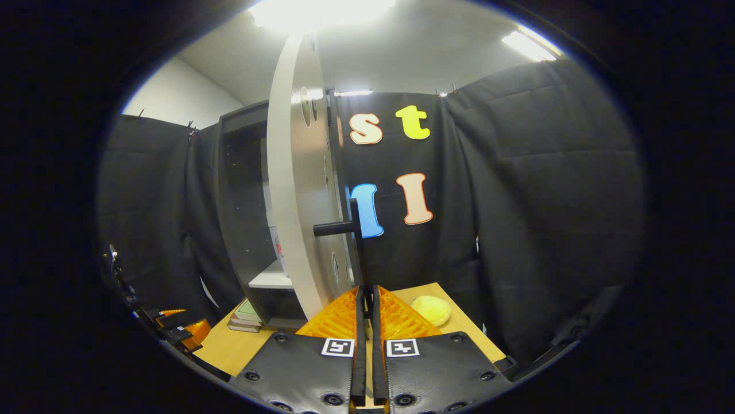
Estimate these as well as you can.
* **the door at (293, 201) depth (millimetres):** 105
* **point (262, 195) depth (millimetres):** 635
* **point (383, 258) depth (millimetres):** 929
* **point (414, 340) depth (millimetres):** 62
* **point (466, 93) depth (millimetres):** 768
* **point (474, 287) depth (millimetres):** 842
* **point (399, 82) range from camera (millimetres):** 933
* **camera range to point (252, 163) (millimetres):** 558
